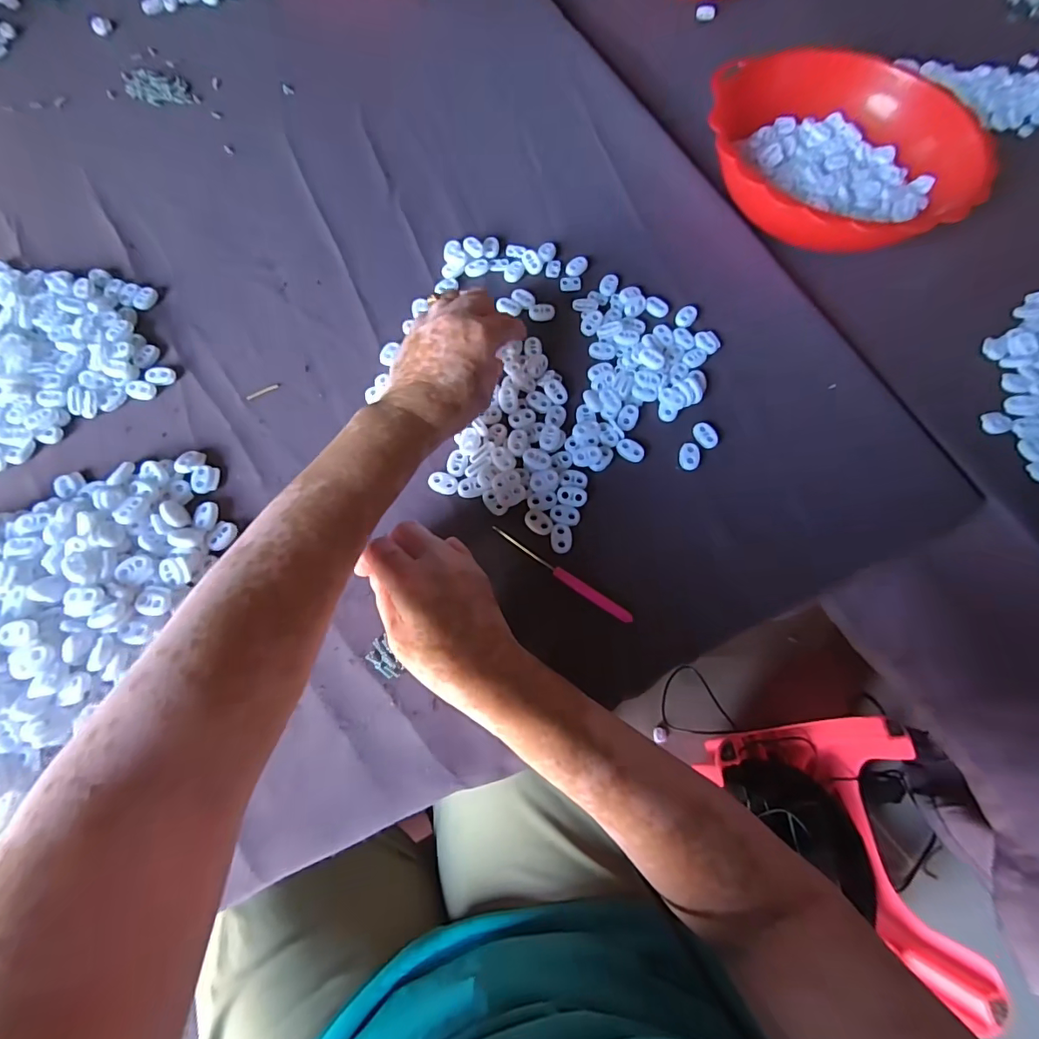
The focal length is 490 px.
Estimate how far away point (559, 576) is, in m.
0.346
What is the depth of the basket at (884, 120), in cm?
45.4
